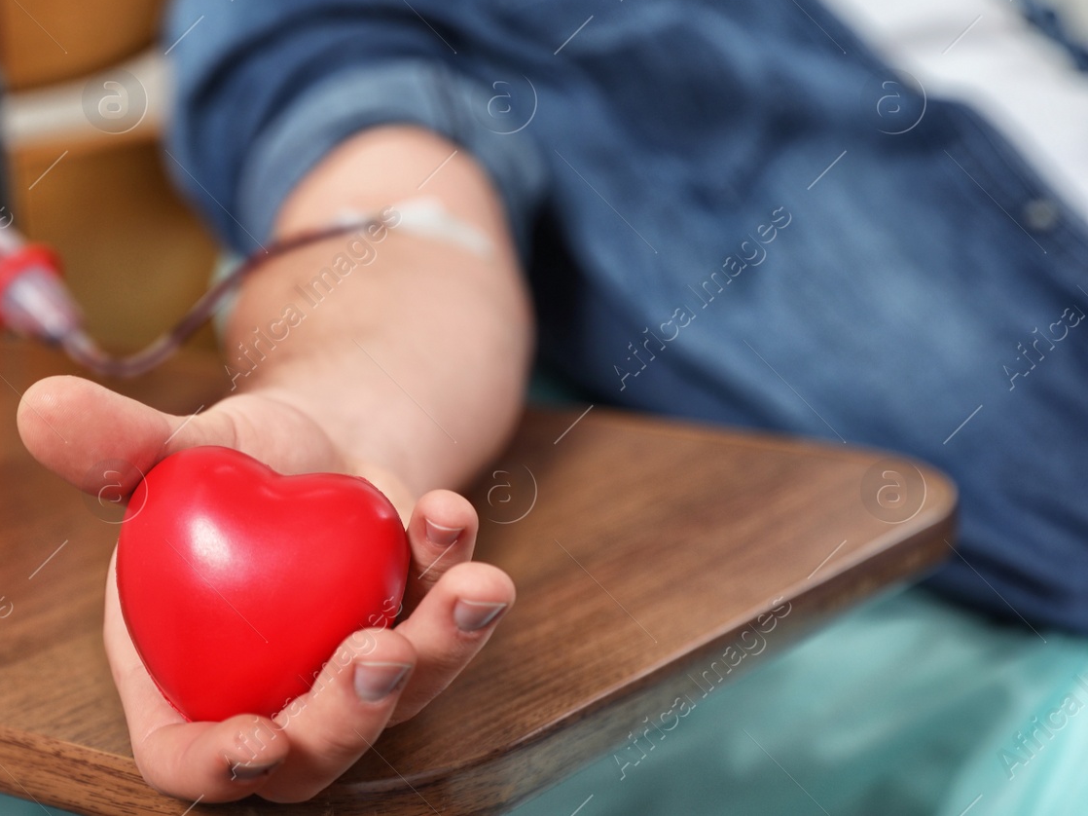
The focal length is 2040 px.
(1) 3.5 inches wide hole, the red heart stress ball pass or not
Write 1 for yes and 0 for no.
Solution: 1
(2) I'd like the distance from the camera to the red heart stress ball. (Unit: inches) Number only.
Solution: 19
